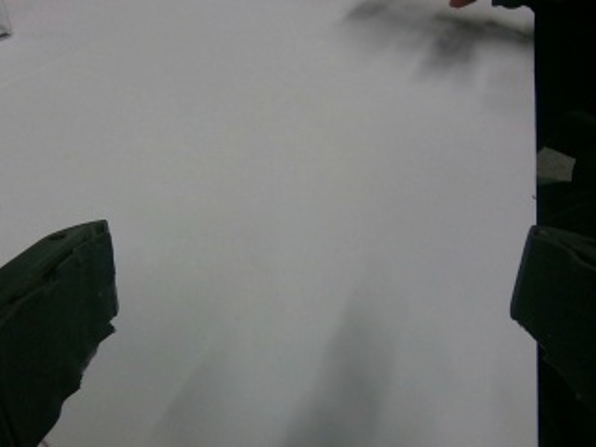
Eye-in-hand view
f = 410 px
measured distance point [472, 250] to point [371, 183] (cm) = 5.8
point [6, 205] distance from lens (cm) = 15.1
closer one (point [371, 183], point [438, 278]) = point [438, 278]
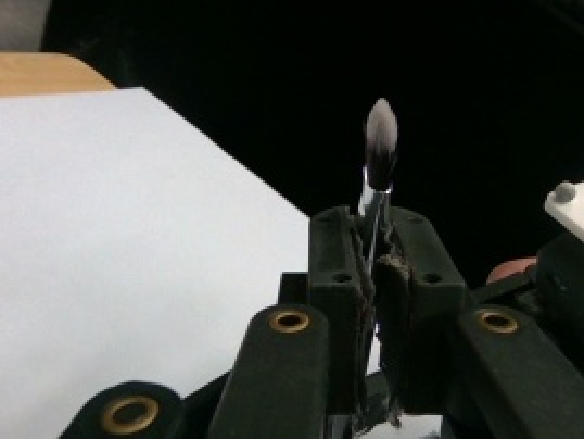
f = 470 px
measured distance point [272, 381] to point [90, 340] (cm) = 23.8
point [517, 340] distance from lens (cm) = 6.5
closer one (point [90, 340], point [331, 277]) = point [331, 277]
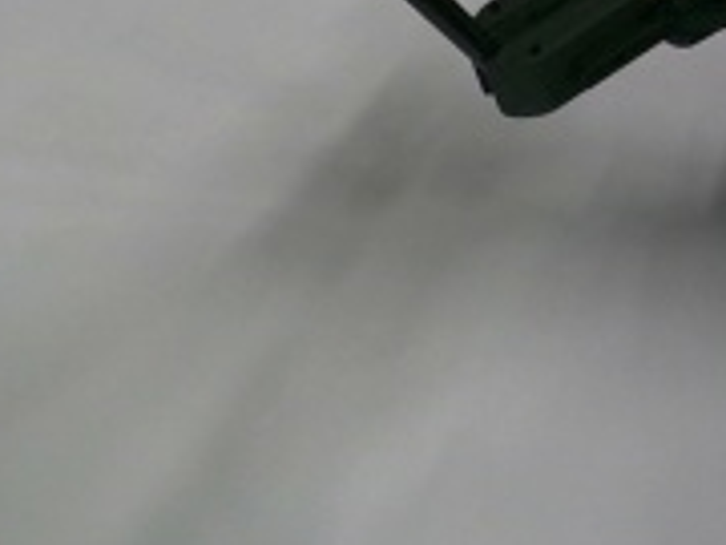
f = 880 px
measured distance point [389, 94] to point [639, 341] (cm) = 13.8
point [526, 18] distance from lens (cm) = 22.6
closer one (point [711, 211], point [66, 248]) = point [66, 248]
